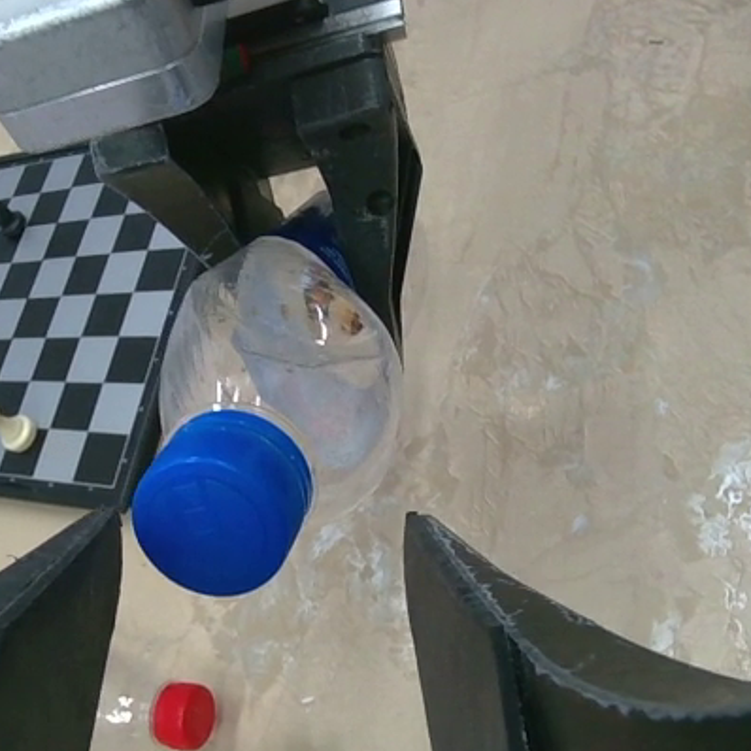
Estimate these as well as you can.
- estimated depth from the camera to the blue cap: 5.2 in
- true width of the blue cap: 1.2 in
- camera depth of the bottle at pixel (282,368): 6.9 in
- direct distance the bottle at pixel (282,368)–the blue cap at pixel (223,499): 2.0 in
